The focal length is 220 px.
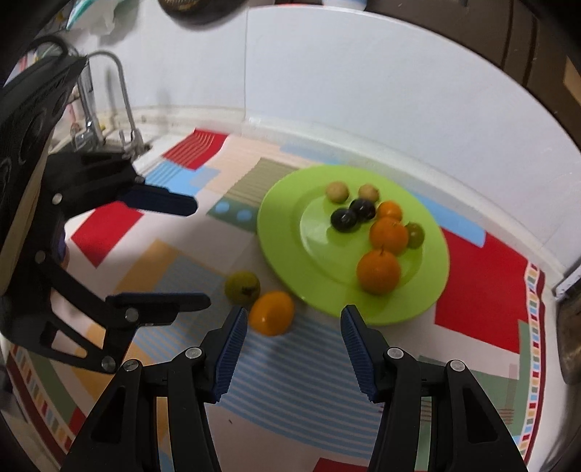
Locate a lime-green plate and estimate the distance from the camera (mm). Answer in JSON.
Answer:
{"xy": [323, 283], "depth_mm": 190}

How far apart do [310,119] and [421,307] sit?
283 mm

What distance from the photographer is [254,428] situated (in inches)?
4.90

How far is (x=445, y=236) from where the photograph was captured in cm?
25.6

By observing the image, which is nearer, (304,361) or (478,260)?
(304,361)

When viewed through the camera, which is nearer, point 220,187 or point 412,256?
point 412,256

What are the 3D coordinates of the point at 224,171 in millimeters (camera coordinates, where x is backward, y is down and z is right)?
(-296, -111, -98)

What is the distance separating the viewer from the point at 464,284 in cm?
21.3

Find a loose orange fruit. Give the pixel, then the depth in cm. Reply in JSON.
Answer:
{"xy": [271, 313], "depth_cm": 15.7}

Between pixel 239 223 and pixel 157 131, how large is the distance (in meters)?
0.39

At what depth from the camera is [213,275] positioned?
199 mm

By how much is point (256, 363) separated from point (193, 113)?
431 millimetres

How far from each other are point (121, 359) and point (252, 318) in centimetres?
10.2

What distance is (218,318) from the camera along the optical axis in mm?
175

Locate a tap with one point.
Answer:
[126, 95]

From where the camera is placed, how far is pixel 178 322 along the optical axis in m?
0.17

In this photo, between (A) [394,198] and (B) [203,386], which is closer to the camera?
(B) [203,386]

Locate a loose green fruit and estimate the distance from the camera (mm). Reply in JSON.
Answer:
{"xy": [242, 288], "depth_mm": 170}

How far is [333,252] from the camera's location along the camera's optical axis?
221mm

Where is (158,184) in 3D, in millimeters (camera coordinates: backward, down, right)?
(-273, -95, -197)

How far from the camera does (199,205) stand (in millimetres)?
253
